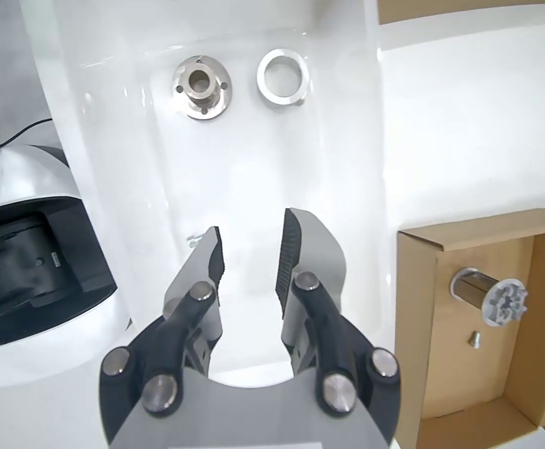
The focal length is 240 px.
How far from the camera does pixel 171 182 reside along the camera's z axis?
0.245 meters

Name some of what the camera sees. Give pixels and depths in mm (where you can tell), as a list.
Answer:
- flanged hub (201, 86): 219 mm
- plain metal ring (283, 77)
- small screw (193, 240)

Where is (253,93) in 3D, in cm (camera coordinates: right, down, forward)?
(-2.0, -13.1, 23.5)

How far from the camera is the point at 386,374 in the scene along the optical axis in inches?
2.66

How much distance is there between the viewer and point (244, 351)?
11.77 inches

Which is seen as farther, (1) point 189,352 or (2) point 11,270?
(2) point 11,270

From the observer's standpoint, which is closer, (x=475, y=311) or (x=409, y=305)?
(x=409, y=305)

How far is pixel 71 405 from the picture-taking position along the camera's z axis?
2.887ft

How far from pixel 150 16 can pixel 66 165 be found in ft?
1.793

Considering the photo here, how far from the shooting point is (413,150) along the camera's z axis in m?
0.269

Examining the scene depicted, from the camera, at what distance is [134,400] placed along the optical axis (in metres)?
0.060

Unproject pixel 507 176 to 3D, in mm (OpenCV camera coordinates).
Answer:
(291, -59, 288)

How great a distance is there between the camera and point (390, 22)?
229 mm

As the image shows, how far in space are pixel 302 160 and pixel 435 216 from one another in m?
0.177

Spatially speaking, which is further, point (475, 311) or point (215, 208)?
point (475, 311)

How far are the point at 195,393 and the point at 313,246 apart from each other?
0.214 ft

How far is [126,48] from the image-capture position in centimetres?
20.0

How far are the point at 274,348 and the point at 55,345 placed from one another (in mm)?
575
